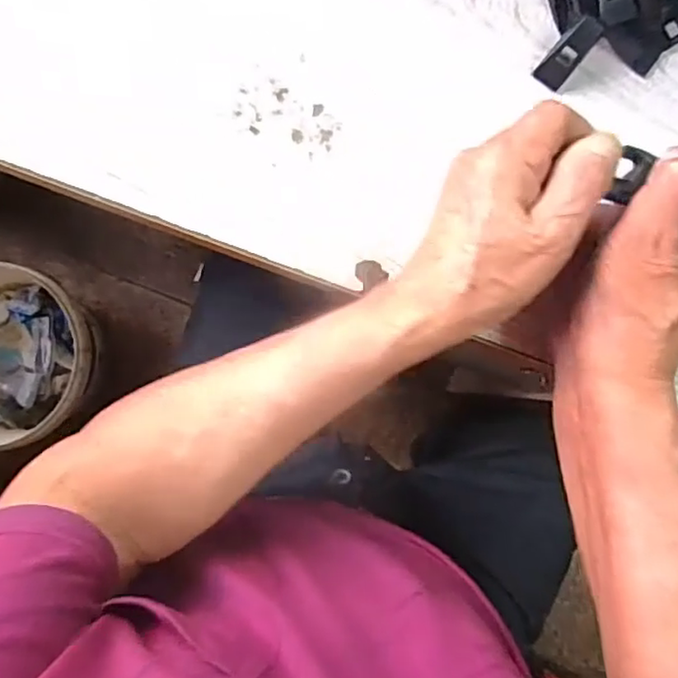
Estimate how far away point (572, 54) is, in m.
0.35
